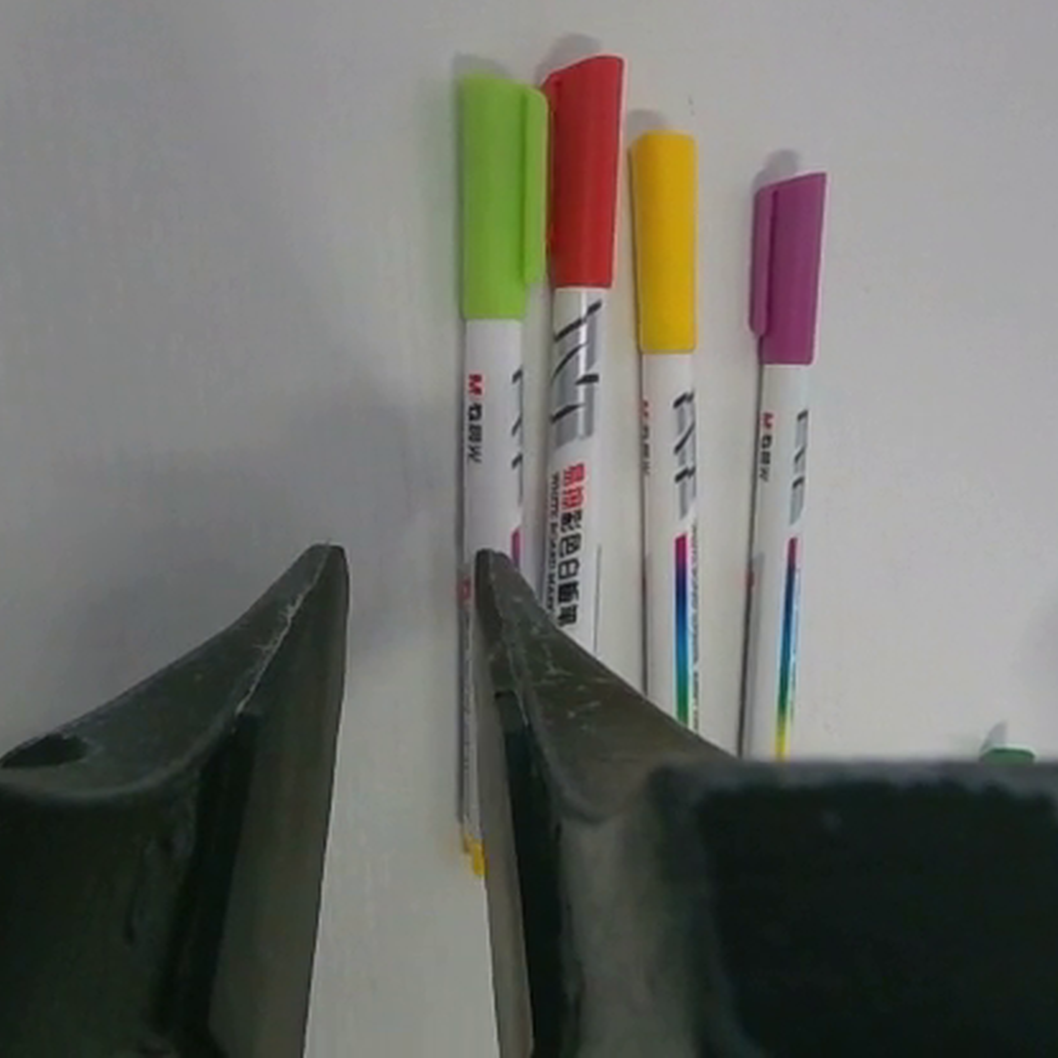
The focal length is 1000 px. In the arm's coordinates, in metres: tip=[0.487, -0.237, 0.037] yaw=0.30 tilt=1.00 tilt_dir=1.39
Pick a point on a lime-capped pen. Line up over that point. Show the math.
Lime-capped pen: at (500, 113)
Going straight down, the gripper lands at: (381, 562)
Gap right in the picture ~ 0.016 m
Gap up in the picture ~ 0.075 m
Picture right, in the arm's axes = (cos(yaw), sin(yaw)) = (cos(0.30), sin(0.30)) = (0.955, 0.296)
Picture up, in the arm's axes = (-sin(yaw), cos(yaw)) = (-0.296, 0.955)
Move = gap right * picture right + gap up * picture up = 0.016 * (0.955, 0.296) + 0.075 * (-0.296, 0.955) = (-0.007, 0.076) m
Goal = tip + move = (0.487, -0.237) + (-0.007, 0.076) = (0.480, -0.161) m
Length of the move = sqrt((-0.007)**2 + 0.076**2) = 0.076 m
Lined up before moving (within 0.02 m)? 0.076 >= 0.02, so no
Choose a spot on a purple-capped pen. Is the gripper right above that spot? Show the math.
Purple-capped pen: at (786, 205)
Going straight down, the gripper lands at: (381, 562)
Gap right in the picture ~ 0.094 m
Gap up in the picture ~ 0.070 m
Picture right, in the arm's axes = (cos(yaw), sin(yaw)) = (cos(0.30), sin(0.30)) = (0.955, 0.296)
Picture up, in the arm's axes = (-sin(yaw), cos(yaw)) = (-0.296, 0.955)
Move = gap right * picture right + gap up * picture up = 0.094 * (0.955, 0.296) + 0.070 * (-0.296, 0.955) = (0.069, 0.095) m
Goal = tip + move = (0.487, -0.237) + (0.069, 0.095) = (0.556, -0.142) m
Length of the move = sqrt(0.069**2 + 0.095**2) = 0.117 m
Lined up (within 0.02 m)? 0.117 >= 0.02, so no
